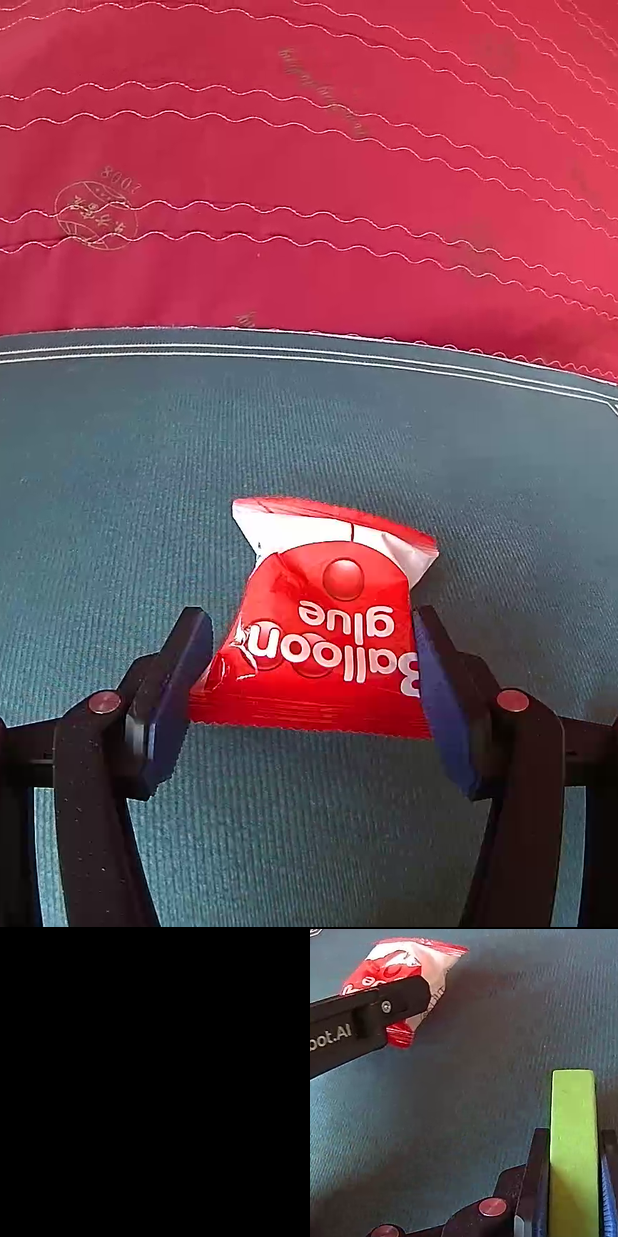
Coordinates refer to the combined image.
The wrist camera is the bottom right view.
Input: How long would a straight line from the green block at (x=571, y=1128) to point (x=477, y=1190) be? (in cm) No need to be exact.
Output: 5 cm
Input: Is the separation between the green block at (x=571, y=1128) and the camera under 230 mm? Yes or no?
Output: yes
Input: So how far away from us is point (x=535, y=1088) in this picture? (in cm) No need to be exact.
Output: 15 cm
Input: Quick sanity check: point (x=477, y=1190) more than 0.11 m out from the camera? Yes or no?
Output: yes
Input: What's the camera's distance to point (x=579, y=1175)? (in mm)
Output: 95 mm
